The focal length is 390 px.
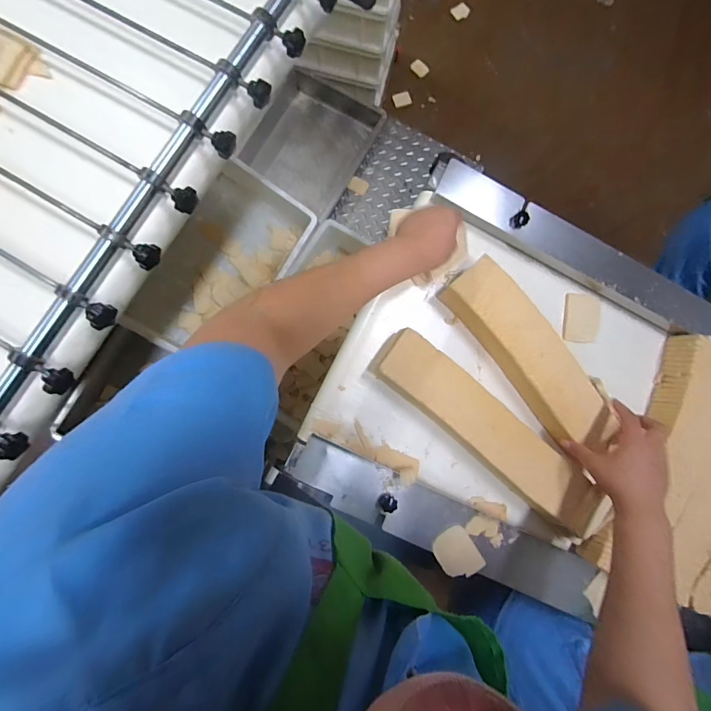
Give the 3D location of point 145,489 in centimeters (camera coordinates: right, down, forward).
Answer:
(-8.6, 5.5, 16.1)

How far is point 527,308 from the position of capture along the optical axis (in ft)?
1.852

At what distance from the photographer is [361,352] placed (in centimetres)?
59.3

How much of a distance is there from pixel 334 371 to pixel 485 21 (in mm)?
1988

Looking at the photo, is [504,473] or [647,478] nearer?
[647,478]

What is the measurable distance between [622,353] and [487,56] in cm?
176.0

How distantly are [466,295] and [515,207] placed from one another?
0.189 metres

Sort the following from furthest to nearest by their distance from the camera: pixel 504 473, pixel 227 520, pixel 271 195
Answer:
pixel 271 195
pixel 504 473
pixel 227 520

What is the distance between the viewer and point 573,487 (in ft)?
1.792

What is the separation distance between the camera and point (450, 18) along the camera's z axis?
70.51 inches

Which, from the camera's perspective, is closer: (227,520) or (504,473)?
(227,520)

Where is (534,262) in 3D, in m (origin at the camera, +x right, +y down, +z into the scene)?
(0.286, -0.149, 0.629)

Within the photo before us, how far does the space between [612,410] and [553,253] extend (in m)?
0.264

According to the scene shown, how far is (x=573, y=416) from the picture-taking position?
567 millimetres

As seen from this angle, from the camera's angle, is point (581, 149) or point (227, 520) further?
point (581, 149)

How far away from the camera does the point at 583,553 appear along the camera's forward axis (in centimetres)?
57.5

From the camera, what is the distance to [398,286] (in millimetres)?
608

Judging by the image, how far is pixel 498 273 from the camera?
1.853ft

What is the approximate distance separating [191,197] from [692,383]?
2.512 ft

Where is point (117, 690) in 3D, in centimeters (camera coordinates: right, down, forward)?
(-6.2, 8.8, 10.3)

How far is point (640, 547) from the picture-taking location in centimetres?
44.0

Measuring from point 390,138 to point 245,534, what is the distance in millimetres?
1673

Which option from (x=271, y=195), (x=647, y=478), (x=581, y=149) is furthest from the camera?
(x=581, y=149)
